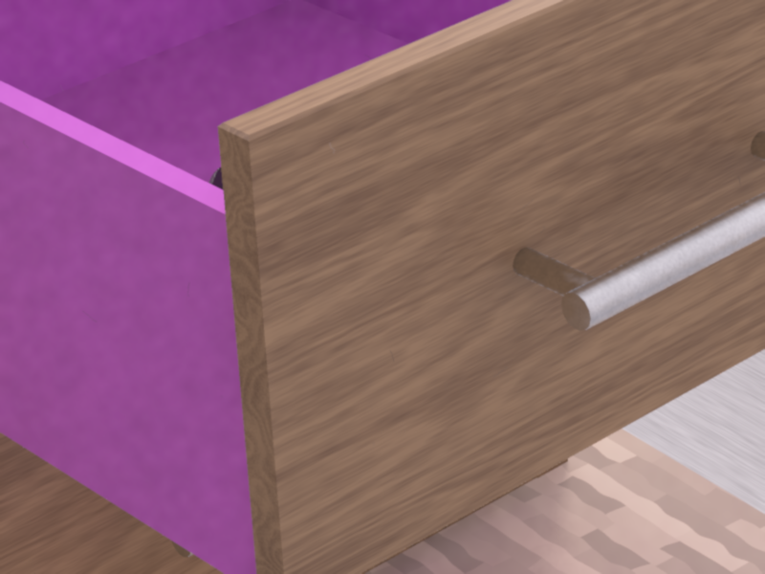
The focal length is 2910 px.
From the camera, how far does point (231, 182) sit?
2.358ft

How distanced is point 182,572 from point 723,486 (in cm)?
129.7

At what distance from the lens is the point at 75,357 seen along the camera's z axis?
81.5 centimetres

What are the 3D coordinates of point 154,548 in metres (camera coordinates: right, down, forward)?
(-0.079, 0.091, 1.007)

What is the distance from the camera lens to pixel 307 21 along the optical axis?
1.111 m

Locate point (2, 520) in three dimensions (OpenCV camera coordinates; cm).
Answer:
(-12.5, 7.7, 95.5)

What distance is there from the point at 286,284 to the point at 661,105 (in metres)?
0.137

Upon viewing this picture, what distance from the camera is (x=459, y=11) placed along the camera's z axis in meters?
1.059

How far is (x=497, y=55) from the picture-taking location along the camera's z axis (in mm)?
757

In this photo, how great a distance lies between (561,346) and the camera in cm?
81.6

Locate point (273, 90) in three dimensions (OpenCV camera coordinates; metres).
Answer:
(-0.039, -0.072, 1.058)

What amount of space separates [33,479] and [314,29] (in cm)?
23.5

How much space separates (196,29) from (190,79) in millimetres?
38

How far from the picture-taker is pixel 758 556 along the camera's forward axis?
1.104m

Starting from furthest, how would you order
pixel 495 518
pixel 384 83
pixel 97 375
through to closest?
pixel 495 518
pixel 97 375
pixel 384 83

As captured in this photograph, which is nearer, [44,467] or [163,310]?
[163,310]

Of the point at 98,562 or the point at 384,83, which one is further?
the point at 98,562

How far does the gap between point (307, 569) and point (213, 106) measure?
311 mm

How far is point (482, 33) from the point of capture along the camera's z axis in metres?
0.753

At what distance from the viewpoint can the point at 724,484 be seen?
227.5 cm

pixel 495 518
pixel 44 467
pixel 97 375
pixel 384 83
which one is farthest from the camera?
pixel 495 518
